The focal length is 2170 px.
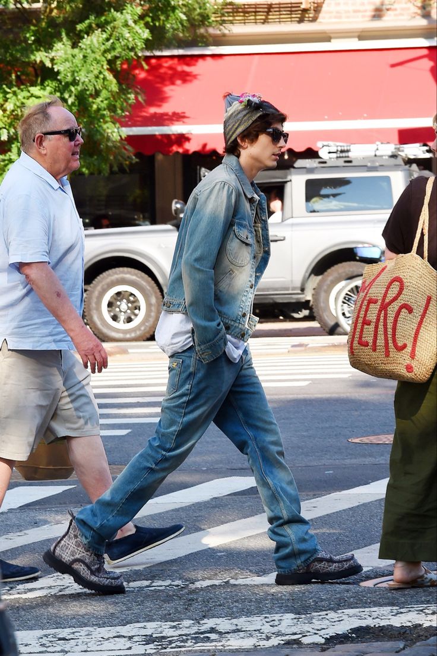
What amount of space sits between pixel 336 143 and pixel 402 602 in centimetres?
2382

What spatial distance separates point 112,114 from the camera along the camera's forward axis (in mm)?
31406

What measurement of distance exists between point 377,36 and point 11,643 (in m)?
36.3

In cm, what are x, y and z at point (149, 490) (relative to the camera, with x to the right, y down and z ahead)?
(-27, 64, 853)

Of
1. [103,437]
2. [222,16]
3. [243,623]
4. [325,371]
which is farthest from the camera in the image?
[222,16]

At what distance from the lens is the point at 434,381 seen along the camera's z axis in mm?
7859

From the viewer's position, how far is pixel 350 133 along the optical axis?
35.5m

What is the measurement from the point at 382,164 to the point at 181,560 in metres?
21.0

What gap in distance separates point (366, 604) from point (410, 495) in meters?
0.43

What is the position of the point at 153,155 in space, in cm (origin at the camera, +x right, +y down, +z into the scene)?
(-123, -326, 4122)

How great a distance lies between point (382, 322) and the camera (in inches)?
312

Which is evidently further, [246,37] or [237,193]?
[246,37]

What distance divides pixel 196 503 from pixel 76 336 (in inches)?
156

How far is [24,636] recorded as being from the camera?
7.55 m

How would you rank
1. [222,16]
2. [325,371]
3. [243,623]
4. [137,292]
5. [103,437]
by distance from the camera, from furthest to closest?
[222,16], [137,292], [325,371], [103,437], [243,623]

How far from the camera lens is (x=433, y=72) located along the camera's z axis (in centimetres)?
3666

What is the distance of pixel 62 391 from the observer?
8.91m

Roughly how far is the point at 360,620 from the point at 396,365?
0.94m

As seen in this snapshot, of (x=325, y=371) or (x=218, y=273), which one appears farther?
(x=325, y=371)

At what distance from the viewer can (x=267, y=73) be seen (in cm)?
3712

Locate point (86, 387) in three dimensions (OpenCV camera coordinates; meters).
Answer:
(-0.55, 0.25, 9.12)

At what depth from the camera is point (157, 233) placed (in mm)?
30953

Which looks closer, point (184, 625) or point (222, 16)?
point (184, 625)
